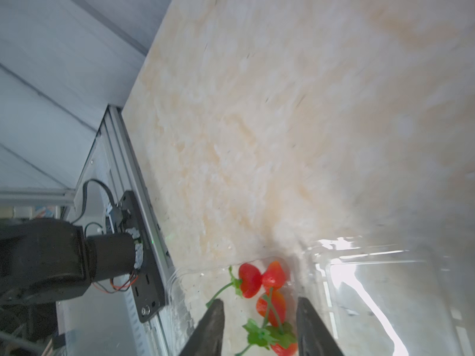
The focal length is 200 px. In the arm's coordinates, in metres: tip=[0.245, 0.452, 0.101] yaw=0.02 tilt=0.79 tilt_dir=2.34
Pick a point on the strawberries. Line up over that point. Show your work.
Strawberries: at (256, 281)
Spot straight below the gripper: (320, 260)
Offset right in the picture ≈ -0.047 m
Offset up in the picture ≈ -0.019 m
Picture right, in the arm's axes = (cos(yaw), sin(yaw)) = (cos(0.02), sin(0.02)) = (1.000, 0.020)
Picture up, in the arm's axes = (-sin(yaw), cos(yaw)) = (-0.020, 1.000)
Move = offset right · picture right + offset up · picture up = -0.047 · (1.000, 0.020) + (-0.019) · (-0.020, 1.000) = (-0.047, -0.020) m
Goal = tip + move = (0.245, 0.452) + (-0.047, -0.020) = (0.198, 0.432) m
Distance to move = √((-0.047)² + (-0.020)²) = 0.051 m
Lined up before the move (within 0.02 m)? 0.051 ≥ 0.02, so no
